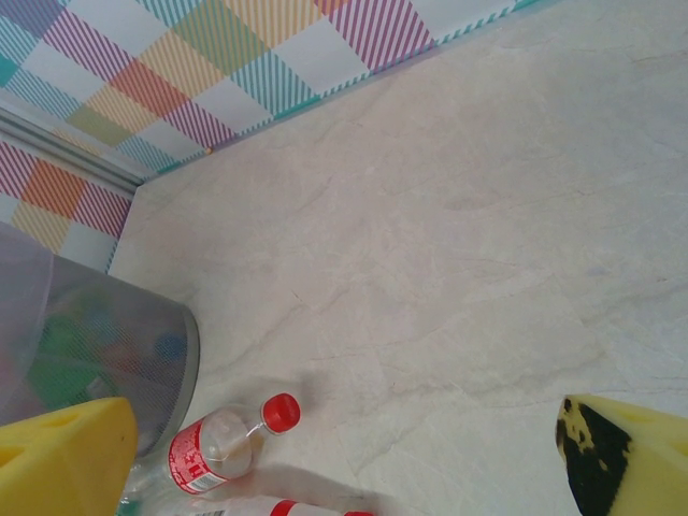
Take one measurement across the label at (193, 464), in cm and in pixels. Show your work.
Actual size ≈ 5.7 cm
Edge pixels: (180, 431), (204, 491)
Size in the image = √((204 - 180)² + (491 - 431)²) = 65 px
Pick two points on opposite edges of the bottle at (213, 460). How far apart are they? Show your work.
Actual size ≈ 5.8 cm
Edge pixels: (195, 423), (225, 482)
Size in the image = √((225 - 195)² + (482 - 423)²) = 66 px
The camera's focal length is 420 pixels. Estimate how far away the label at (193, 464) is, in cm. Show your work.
Distance from the camera = focal length × actual size / size in the image = 420 × 5.7 / 65 = 36.8 cm
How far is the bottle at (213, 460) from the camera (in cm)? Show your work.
Distance from the camera = focal length × actual size / size in the image = 420 × 5.8 / 66 = 36.9 cm
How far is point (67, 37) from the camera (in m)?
0.541
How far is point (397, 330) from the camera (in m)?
0.354
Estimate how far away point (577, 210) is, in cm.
29.6
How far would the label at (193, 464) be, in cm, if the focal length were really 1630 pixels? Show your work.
Distance from the camera = focal length × actual size / size in the image = 1630 × 5.7 / 65 = 142.9 cm
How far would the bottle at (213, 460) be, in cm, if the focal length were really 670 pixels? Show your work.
Distance from the camera = focal length × actual size / size in the image = 670 × 5.8 / 66 = 58.9 cm
